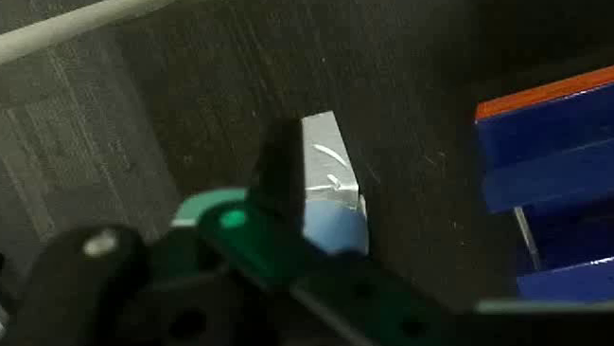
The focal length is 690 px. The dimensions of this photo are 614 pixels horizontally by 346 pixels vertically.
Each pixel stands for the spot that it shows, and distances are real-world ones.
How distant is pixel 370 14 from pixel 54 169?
129.0 cm

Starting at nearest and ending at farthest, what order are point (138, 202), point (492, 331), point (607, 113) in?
1. point (492, 331)
2. point (607, 113)
3. point (138, 202)

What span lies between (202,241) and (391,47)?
320mm

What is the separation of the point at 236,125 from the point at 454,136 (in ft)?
0.469

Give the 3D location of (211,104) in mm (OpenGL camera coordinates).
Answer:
(-62, 45, -462)

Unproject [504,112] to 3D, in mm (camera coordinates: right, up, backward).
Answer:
(115, 35, -394)

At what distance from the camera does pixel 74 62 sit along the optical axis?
56.82 inches

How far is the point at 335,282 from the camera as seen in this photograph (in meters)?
0.091

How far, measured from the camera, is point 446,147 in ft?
1.410

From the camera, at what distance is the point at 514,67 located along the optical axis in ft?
1.315

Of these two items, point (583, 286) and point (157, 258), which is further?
point (583, 286)

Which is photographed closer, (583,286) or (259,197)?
(259,197)

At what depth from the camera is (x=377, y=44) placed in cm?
41.7

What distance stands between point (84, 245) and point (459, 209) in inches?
14.18

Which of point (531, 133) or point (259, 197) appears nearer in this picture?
point (259, 197)

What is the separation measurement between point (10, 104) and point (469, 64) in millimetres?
1335

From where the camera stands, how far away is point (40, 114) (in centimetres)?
151.7

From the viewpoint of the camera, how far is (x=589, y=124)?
1.247ft

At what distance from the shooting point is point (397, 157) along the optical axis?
441 millimetres

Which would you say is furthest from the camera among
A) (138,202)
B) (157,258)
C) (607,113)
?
(138,202)

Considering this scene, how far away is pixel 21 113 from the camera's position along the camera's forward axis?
5.020 feet

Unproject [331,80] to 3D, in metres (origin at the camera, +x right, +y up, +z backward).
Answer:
(0.016, 0.058, -0.433)

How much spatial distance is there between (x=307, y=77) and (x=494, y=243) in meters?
0.161
